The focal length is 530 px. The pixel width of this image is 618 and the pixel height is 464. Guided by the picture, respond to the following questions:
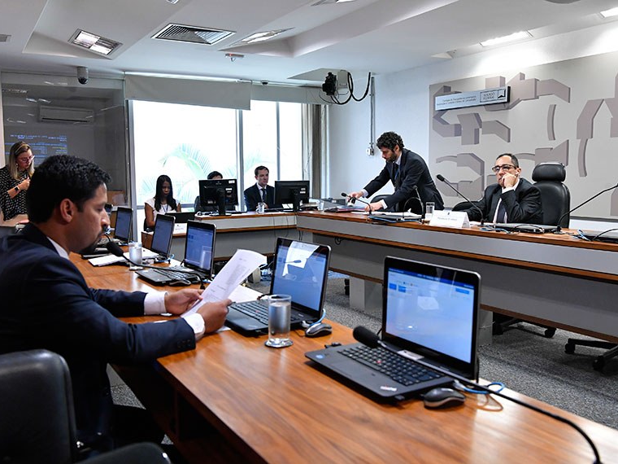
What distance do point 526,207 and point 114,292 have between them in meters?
3.22

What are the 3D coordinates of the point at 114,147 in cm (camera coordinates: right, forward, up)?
(-278, 756, 120)

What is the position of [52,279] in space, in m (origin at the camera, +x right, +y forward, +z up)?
(-0.68, 1.40, -0.13)

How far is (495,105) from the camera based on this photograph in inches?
238

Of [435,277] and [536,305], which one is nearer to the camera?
[435,277]

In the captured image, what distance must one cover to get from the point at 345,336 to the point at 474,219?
3578 millimetres

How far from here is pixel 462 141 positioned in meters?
6.47

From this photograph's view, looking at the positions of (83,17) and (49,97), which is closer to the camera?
(83,17)

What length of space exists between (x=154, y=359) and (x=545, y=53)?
5.41 metres

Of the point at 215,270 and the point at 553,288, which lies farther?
the point at 215,270

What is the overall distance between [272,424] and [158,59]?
6.24 m

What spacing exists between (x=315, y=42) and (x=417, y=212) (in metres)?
2.29

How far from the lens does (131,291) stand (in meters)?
2.58

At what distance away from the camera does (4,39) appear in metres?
5.19

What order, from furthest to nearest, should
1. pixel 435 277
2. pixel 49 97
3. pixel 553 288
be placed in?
pixel 49 97 → pixel 553 288 → pixel 435 277

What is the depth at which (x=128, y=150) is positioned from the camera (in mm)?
7574

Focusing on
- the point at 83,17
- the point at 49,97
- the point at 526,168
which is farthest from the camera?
the point at 49,97

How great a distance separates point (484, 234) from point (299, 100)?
5835mm

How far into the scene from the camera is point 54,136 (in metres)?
7.15

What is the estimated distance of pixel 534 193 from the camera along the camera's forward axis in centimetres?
416

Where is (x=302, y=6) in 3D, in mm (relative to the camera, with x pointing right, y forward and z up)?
(-56, 4840, 2050)

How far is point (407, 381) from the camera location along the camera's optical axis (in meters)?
1.31

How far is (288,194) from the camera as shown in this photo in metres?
6.17
